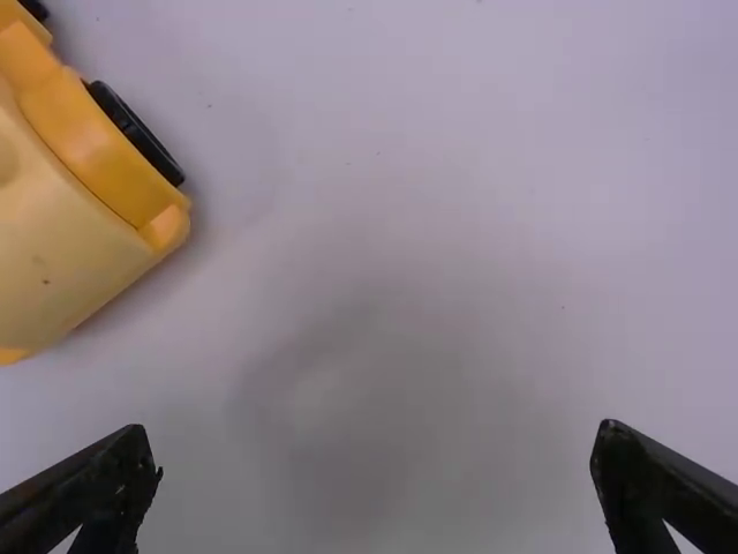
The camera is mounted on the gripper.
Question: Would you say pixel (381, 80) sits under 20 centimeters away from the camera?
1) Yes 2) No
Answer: 1)

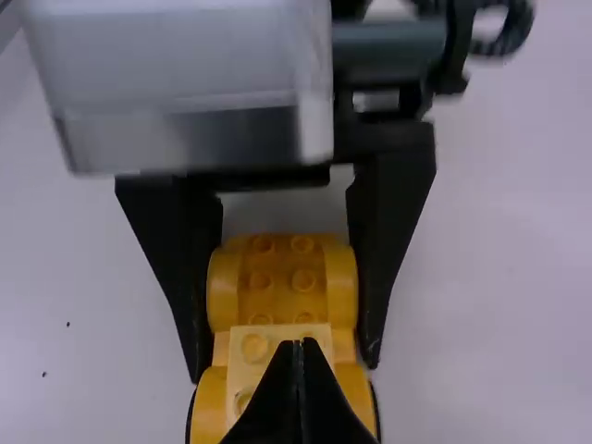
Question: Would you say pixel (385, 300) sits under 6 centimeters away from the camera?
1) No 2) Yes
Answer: 1)

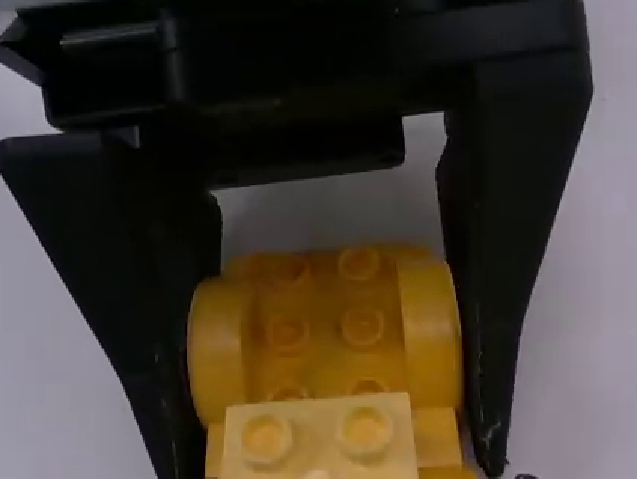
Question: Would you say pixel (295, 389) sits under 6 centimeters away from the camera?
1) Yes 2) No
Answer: 2)

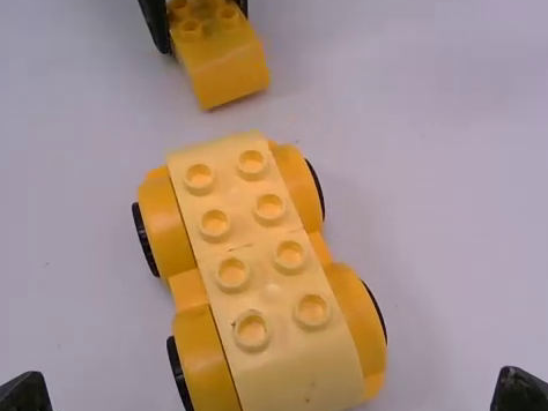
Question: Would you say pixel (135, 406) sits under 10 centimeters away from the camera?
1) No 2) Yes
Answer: 1)

